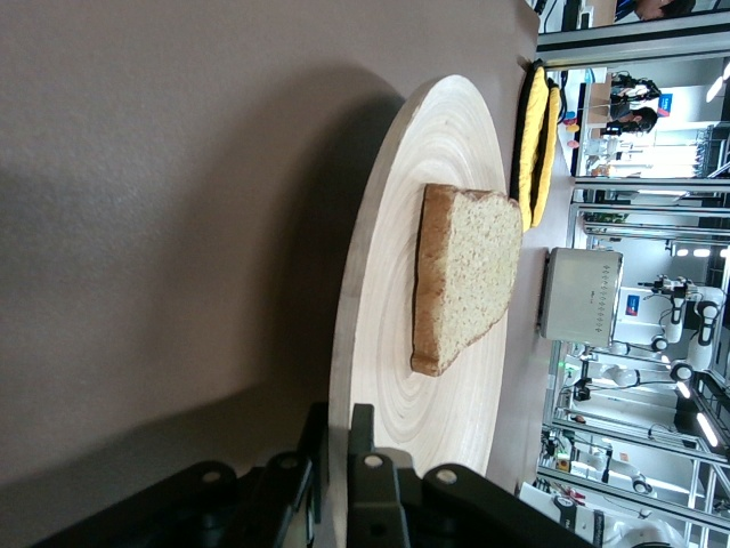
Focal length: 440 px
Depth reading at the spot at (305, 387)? Somewhere near 21.4 centimetres.
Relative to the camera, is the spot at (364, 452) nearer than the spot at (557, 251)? yes
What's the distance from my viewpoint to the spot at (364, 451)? I'd say 12.7 centimetres.
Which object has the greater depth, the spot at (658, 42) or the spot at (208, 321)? The spot at (658, 42), by depth.
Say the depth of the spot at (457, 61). 36.1 centimetres or so.
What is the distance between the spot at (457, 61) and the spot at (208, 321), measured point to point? Looks like 31.1 centimetres.
